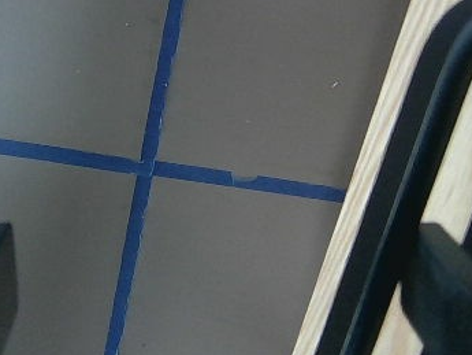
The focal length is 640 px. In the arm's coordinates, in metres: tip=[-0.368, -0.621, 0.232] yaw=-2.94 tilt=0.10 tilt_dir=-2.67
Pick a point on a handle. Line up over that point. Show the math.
Handle: at (408, 170)
Where the gripper would land: (150, 81)
Offset right in the picture ~ 0.036 m
Offset up in the picture ~ 0.026 m (as if seen from straight overhead; perspective puts the point's pixel below the landing spot)
Picture right, in the arm's axes = (cos(yaw), sin(yaw)) = (cos(-2.94), sin(-2.94)) = (-0.980, -0.200)
Picture up, in the arm's axes = (-sin(yaw), cos(yaw)) = (0.200, -0.980)
Move = offset right * picture right + offset up * picture up = 0.036 * (-0.980, -0.200) + 0.026 * (0.200, -0.980) = (-0.030, -0.033) m
New position = tip + move = (-0.368, -0.621) + (-0.030, -0.033) = (-0.398, -0.654) m
Distance to move = sqrt((-0.030)**2 + (-0.033)**2) = 0.045 m
Lined up before the move (within 0.02 m)? 0.045 >= 0.02, so no
